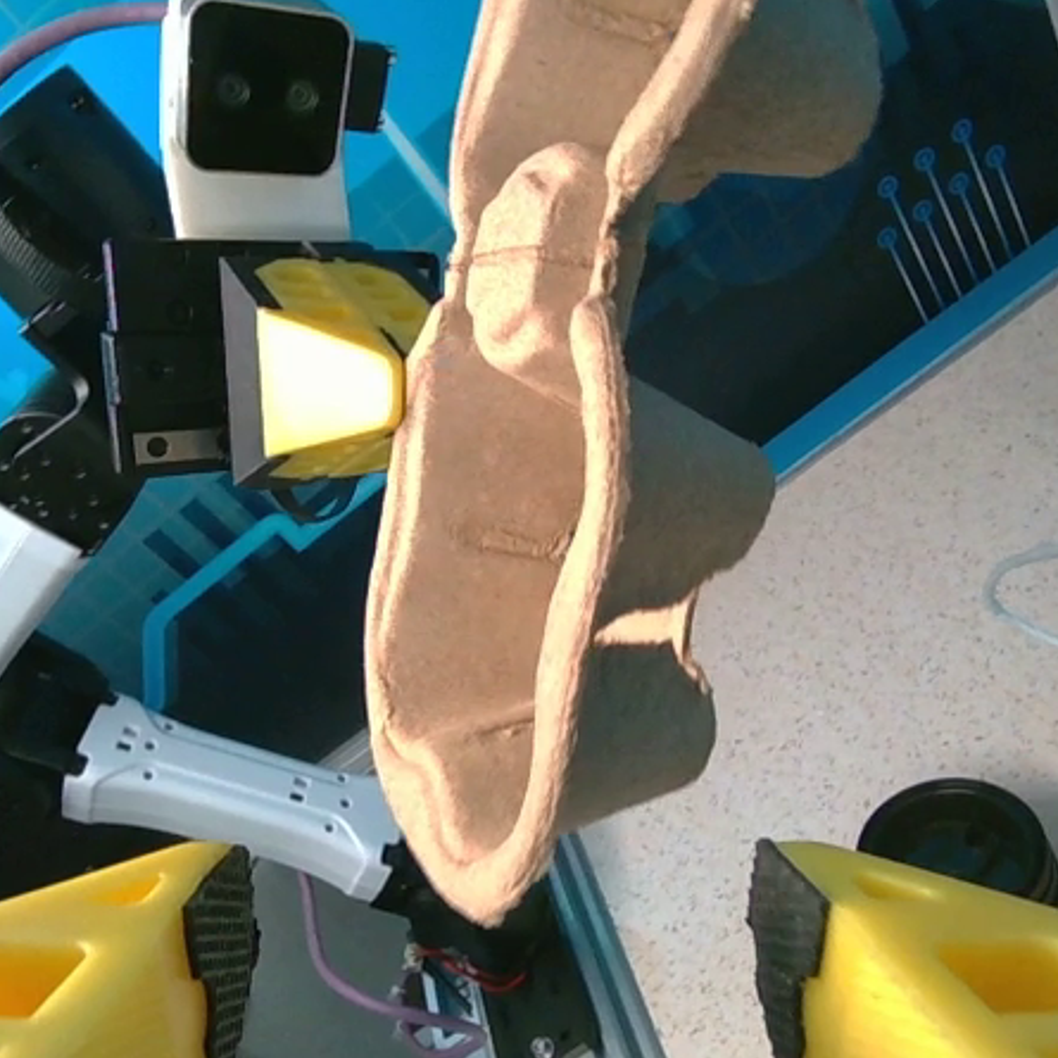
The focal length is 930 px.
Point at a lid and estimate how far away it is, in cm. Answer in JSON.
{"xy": [961, 828], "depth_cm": 48.2}
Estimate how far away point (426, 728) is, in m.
0.165
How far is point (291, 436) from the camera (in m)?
0.211
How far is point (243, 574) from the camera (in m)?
0.835
